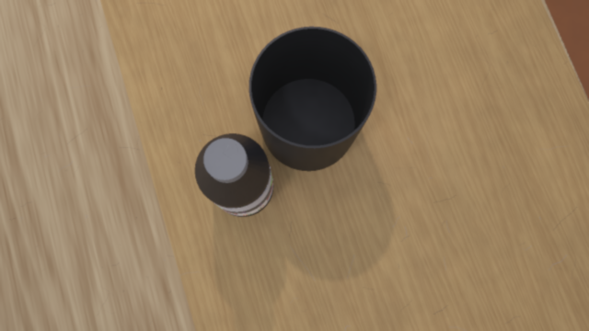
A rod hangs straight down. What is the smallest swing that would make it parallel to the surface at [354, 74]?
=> 1 deg
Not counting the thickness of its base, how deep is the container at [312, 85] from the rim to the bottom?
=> 10.5 centimetres
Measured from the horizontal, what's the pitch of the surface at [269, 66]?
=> 89 deg
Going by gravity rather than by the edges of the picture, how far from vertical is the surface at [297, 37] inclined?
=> 1 deg
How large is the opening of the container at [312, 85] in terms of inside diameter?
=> 9.5 centimetres
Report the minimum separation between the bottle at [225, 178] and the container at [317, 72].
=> 1.0 centimetres
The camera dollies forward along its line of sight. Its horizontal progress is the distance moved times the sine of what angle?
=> 11 deg
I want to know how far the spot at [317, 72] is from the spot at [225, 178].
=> 17.6 centimetres
